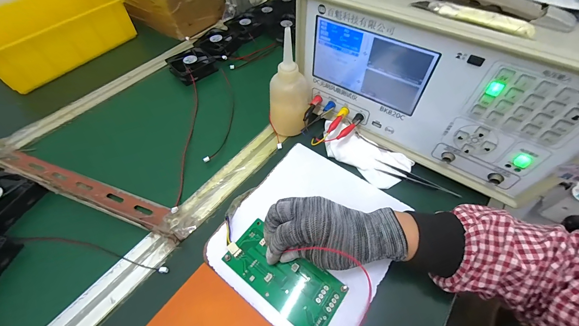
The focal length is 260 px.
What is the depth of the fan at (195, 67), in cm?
54.4
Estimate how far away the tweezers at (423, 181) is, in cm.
36.8
